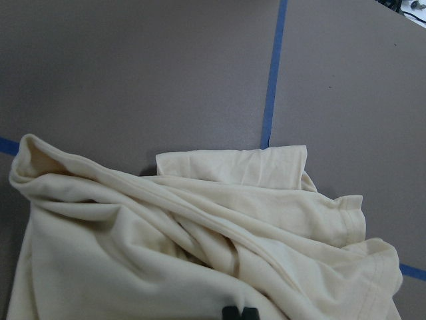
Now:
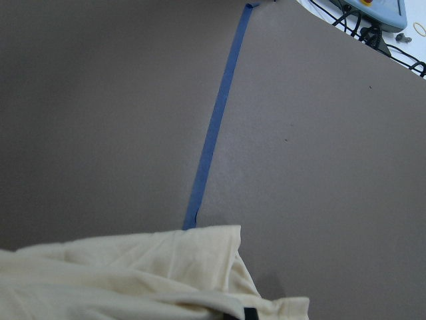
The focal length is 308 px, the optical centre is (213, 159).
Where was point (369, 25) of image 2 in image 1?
out of view
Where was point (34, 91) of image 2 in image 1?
[140, 48]
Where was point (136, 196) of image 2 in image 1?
[224, 126]
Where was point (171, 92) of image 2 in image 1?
[237, 49]
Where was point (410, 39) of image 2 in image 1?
[424, 6]
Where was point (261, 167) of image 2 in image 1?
[312, 108]
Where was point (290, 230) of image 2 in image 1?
[339, 155]
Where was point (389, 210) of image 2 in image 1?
[415, 144]
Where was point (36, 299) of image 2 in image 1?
[176, 187]
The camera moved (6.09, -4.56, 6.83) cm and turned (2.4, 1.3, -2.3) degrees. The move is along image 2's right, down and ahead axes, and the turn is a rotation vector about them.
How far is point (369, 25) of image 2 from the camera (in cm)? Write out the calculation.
Same point in image 1: out of view, so can't triangulate
Depth by eye ~ 66.5 cm
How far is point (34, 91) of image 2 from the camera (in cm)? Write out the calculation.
Same point in image 1: (140, 48)
Lens distortion: small
Without the rotation = (140, 48) rotated by (-2.4, -1.3, 2.3) degrees = (138, 59)
Parallax in x = 138 - 34 = 104 px
Pixels from centre = 138 - 213 = -75 px
Depth = (focal length * move right - pixels from centre * move ahead) / parallax = (308 * 6.09 - (-75) * 6.83) / 104 = (1875.72 - (-512.25)) / 104 = 2387.97 / 104 = 23.0 cm
